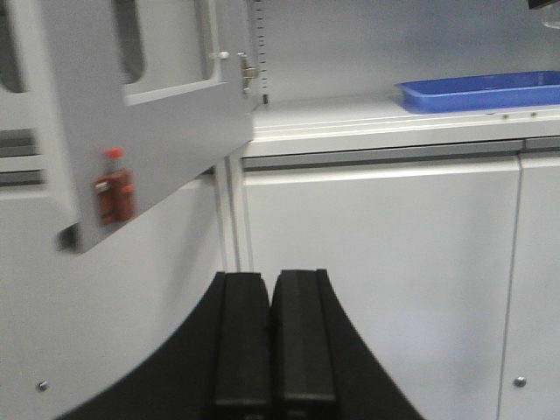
If you measured from the camera, would pixel x=104, y=24 or pixel x=551, y=372 be closer?
pixel x=104, y=24
At what distance from the camera does pixel x=132, y=234 appear in cm? Leave out the unit.
73.6
Is pixel x=437, y=212 nearer than 150 centimeters to the camera or not? Write 1 for yes and 0 for no.
1
Distance of pixel x=423, y=100 from the lens in cm? Leave out the unit.
74.2
I'd like the distance from the camera to pixel x=57, y=375. (Unit: cm) Leave out the unit.
83.8
At what distance from the camera does pixel x=456, y=45 appear in cm? Leave out the unit.
103.8
